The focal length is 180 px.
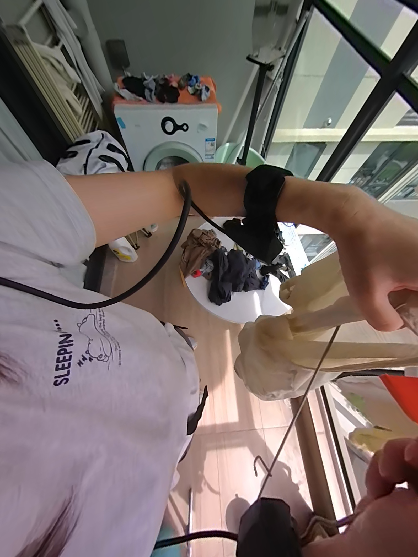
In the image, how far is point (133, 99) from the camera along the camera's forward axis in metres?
1.087

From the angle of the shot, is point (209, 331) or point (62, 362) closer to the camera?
point (62, 362)

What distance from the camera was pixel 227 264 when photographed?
42.20 inches

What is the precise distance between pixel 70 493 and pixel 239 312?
3.172ft

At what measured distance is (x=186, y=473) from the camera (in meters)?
1.095

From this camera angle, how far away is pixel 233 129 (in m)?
1.841

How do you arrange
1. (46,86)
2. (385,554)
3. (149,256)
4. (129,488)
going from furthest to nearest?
(149,256), (46,86), (129,488), (385,554)

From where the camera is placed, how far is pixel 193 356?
0.455 meters

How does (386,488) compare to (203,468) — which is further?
(203,468)

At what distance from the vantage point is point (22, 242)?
141mm

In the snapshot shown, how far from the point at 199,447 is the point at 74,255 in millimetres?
1433

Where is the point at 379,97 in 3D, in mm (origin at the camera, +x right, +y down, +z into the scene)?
(637, -677, 681)

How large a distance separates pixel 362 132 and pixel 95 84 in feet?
5.593

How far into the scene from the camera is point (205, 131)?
48.03 inches

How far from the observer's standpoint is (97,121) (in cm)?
114.1

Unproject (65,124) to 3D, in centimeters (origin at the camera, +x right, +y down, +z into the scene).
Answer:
(-87.7, -94.4, 111.7)

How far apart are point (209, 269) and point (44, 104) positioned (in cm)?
144.1

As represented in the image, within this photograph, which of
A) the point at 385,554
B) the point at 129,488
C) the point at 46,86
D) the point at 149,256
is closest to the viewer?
the point at 385,554

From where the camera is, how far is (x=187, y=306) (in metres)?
1.671

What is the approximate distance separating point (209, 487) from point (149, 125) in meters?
2.190

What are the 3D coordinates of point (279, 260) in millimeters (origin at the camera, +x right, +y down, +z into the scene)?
(460, -120, 1181)

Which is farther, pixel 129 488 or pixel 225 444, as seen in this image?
pixel 225 444

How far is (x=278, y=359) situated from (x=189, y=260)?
0.941 metres
